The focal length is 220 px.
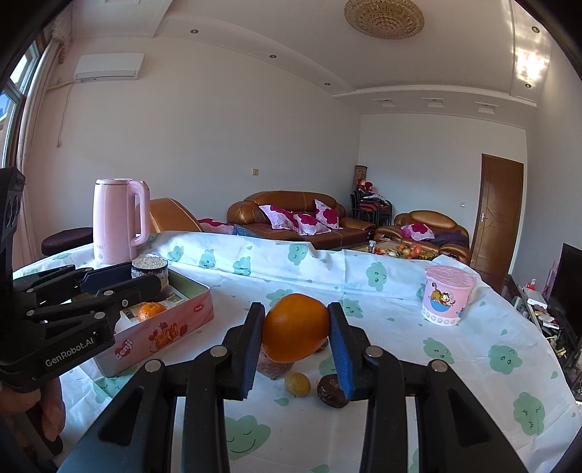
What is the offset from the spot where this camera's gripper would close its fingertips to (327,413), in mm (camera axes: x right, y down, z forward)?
(31, 119, 40)

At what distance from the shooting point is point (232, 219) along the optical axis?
2.562 metres

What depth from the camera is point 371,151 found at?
4.099m

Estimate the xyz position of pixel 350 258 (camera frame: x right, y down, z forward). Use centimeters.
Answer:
(12.2, 1.6, 47.1)

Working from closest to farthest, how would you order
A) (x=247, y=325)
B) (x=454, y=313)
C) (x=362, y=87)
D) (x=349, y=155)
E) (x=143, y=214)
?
(x=247, y=325)
(x=454, y=313)
(x=143, y=214)
(x=362, y=87)
(x=349, y=155)

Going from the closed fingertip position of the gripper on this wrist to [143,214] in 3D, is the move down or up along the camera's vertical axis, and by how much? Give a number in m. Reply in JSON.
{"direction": "up", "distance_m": 0.127}

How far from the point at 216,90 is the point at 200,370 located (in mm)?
2971

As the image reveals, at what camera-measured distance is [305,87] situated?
2.961m

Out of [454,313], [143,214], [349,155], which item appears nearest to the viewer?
[454,313]

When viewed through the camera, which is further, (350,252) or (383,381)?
(350,252)

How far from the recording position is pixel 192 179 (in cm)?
224.0

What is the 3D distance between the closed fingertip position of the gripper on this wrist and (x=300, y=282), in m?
0.323

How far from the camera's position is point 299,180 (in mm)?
3347

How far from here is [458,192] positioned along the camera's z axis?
119.94 inches

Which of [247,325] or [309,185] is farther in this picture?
[309,185]

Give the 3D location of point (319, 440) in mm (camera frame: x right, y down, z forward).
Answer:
(22, 163, 139)

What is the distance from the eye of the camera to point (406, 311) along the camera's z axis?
1.200 feet

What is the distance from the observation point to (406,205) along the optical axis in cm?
376.5

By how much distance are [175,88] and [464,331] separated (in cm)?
291.6

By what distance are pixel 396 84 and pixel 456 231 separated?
2.544 meters

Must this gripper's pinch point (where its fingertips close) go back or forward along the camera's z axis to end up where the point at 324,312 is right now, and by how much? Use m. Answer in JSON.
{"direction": "back", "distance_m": 0.020}

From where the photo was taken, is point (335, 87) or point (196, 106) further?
point (335, 87)

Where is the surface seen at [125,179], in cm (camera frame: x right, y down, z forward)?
(-44.1, -18.7, 44.2)

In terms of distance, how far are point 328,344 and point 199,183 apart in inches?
98.25

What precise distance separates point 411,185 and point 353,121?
1.789 m

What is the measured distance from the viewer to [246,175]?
2725mm

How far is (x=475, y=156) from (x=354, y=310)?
4.240 metres
